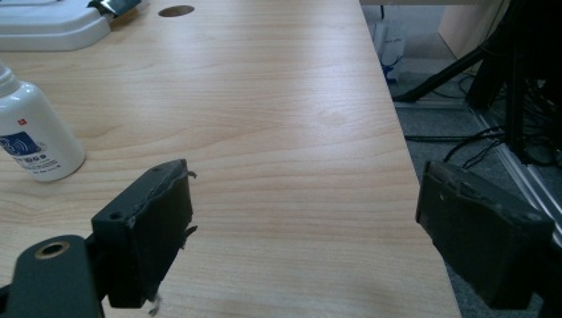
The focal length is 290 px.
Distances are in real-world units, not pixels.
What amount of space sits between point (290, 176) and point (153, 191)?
0.10m

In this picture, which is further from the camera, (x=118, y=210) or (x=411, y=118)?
(x=411, y=118)

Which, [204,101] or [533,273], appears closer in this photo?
[533,273]

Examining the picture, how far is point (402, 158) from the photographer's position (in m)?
0.17

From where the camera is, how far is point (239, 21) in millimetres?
351

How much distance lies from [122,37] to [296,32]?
20.2cm

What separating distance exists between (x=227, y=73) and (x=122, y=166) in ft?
0.40

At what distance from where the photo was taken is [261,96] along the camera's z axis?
223 mm

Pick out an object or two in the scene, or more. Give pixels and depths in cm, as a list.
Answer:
- bottle [31, 135]: 15.1 cm

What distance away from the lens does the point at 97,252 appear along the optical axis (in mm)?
64

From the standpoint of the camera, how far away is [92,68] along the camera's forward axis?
0.28m

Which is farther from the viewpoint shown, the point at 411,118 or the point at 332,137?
the point at 411,118

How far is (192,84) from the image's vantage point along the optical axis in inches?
9.58

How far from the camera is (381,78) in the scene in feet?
0.77

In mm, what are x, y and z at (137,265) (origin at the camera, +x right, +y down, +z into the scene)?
(-32, 24, 64)

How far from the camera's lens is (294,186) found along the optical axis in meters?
0.15

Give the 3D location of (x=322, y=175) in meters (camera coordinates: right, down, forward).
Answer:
(0.023, 0.009, 0.160)
